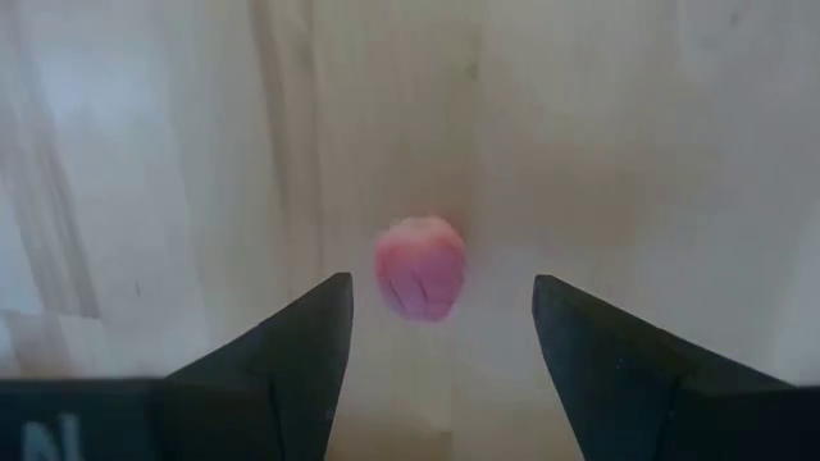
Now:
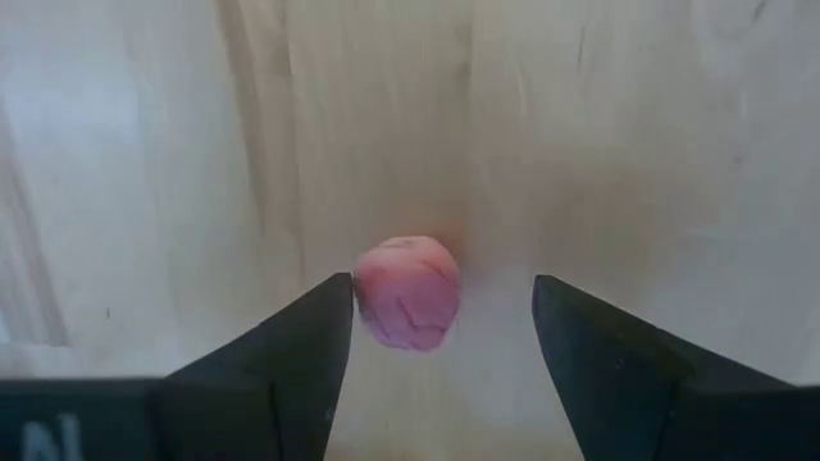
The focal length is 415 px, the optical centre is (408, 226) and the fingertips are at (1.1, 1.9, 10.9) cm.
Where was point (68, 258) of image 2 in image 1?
[102, 237]
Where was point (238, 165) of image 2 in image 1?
[262, 154]
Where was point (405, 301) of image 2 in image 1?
[419, 275]
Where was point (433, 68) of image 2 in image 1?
[445, 67]
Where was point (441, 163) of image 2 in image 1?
[449, 154]
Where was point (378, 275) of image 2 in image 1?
[396, 251]
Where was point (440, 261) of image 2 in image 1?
[449, 240]
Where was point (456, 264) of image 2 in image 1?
[463, 243]
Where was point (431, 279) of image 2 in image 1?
[441, 256]
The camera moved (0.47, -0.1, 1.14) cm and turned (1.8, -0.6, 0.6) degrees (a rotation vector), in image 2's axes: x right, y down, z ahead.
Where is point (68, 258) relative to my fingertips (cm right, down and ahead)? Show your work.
Match in image 1: (102, 237)
Lens distortion: small
Corrected for the turn = (102, 237) rotated by (-1.8, 0.6, -0.6) degrees = (108, 253)
Disparity in x = 108 - 68 = 40 px
Pixels from centre = 108 - 408 = -300 px
Depth = (focal length * move right - pixels from centre * move ahead) / disparity = (415 * 0.47 - (-300) * 1.14) / 40 = (195.05 - (-342)) / 40 = 537.05 / 40 = 13.4 cm
Right of the camera ~ -11.2 cm
Down from the camera ~ 1.0 cm
From the fingertips = (right, down, depth) - fingertips = (-11.2, 1.0, 13.4) - (1.1, 1.9, 10.9) = (-12.3, -0.9, 2.5) cm
Is that point where the fingertips would close? no
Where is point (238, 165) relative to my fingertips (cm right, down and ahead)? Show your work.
Match in image 1: (262, 154)
Lens distortion: small
Corrected for the turn = (262, 154) rotated by (-1.8, 0.6, -0.6) degrees = (267, 169)
Disparity in x = 267 - 238 = 29 px
Pixels from centre = 267 - 408 = -141 px
Depth = (focal length * move right - pixels from centre * move ahead) / disparity = (415 * 0.47 - (-141) * 1.14) / 29 = (195.05 - (-160.74)) / 29 = 355.79 / 29 = 12.3 cm
Right of the camera = (x - centre x) * depth / focal length = (238 - 408) * 12.3 / 415 = -5.0 cm
Down from the camera = (y - centre y) * depth / focal length = (165 - 226) * 12.3 / 415 = -1.8 cm
From the fingertips = (right, down, depth) - fingertips = (-5.0, -1.8, 12.3) - (1.1, 1.9, 10.9) = (-6.1, -3.7, 1.4) cm
Is that point where the fingertips would close? no
